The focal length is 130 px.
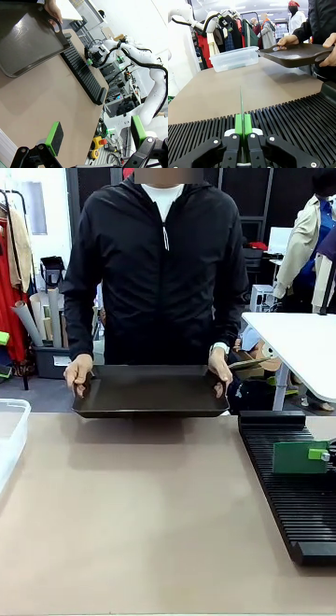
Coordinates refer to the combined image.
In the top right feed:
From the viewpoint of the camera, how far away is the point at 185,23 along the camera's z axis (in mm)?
801

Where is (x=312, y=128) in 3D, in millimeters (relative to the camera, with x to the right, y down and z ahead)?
(103, 74, 190)

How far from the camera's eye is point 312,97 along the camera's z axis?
0.284 m

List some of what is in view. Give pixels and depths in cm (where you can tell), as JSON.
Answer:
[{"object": "PCB", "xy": [241, 105]}, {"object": "box", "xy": [234, 59], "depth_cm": 76.6}, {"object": "rack", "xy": [294, 115], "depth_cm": 23.6}]

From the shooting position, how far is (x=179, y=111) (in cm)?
36.7

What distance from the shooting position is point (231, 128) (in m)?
0.229

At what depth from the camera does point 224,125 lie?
23.7 centimetres

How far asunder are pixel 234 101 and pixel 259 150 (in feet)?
0.982

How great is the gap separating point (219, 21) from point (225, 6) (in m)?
4.479

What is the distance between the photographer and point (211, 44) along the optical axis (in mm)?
1854

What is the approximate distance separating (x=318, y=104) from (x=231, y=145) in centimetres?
22.6

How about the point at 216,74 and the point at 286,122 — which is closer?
the point at 286,122

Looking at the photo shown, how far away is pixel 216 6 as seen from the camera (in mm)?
4048

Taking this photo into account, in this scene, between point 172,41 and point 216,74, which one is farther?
point 172,41

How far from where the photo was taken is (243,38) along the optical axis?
73.27 inches

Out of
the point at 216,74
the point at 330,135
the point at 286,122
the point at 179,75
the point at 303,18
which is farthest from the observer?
the point at 303,18

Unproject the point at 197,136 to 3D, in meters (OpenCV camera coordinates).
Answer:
(-0.104, 0.101, 0.214)

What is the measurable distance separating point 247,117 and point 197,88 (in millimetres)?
493
